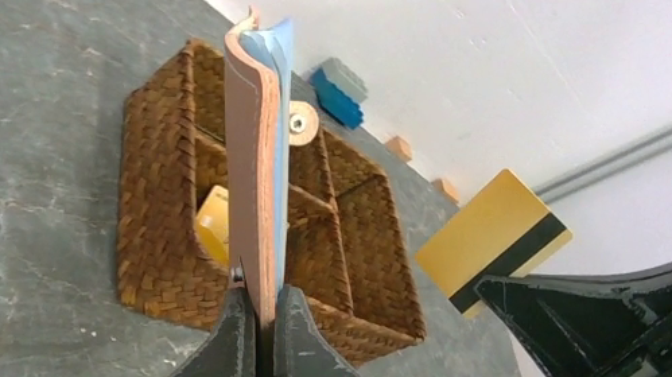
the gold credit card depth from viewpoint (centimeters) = 34.3
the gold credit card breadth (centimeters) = 5.0
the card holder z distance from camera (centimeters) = 10.4
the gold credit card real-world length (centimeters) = 8.1
